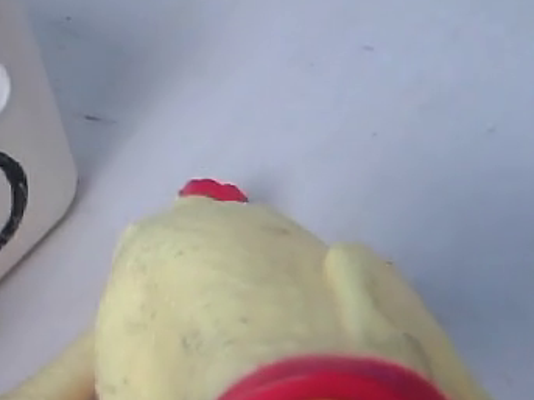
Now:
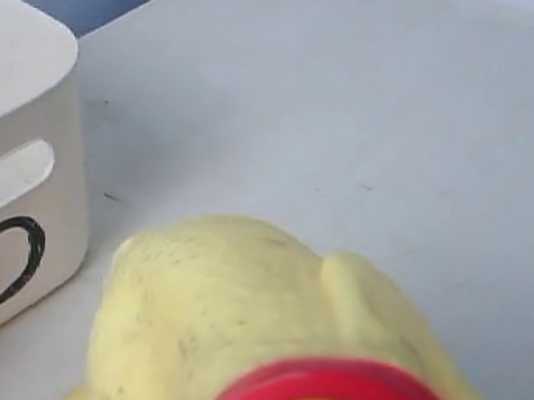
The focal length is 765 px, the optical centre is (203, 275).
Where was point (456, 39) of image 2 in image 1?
out of view
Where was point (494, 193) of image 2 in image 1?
[506, 20]
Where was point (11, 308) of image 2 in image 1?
[9, 257]
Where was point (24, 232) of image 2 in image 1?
out of view
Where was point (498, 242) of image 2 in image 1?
[521, 71]
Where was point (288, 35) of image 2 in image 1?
out of view
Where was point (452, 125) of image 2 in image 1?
out of view
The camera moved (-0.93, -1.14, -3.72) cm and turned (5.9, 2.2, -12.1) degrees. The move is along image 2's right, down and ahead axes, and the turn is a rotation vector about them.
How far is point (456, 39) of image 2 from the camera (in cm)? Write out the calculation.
In image 1: out of view, so can't triangulate
Depth ≈ 73.8 cm
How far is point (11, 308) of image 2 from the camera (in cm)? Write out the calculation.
In image 1: (9, 257)
Lens distortion: small
Corrected for the turn = (9, 257) rotated by (-5.9, -2.2, 12.1) degrees = (-23, 292)
Shift in x = -23 - 11 = -34 px
Pixels from centre = -23 - 203 = -226 px
Depth = (focal length × move right - pixels from centre × move ahead) / shift = (765 × (-0.93) - (-226) × (-3.72)) / (-34) = (-711.45 - 840.72) / (-34) = -1552.17 / (-34) = 45.7 cm
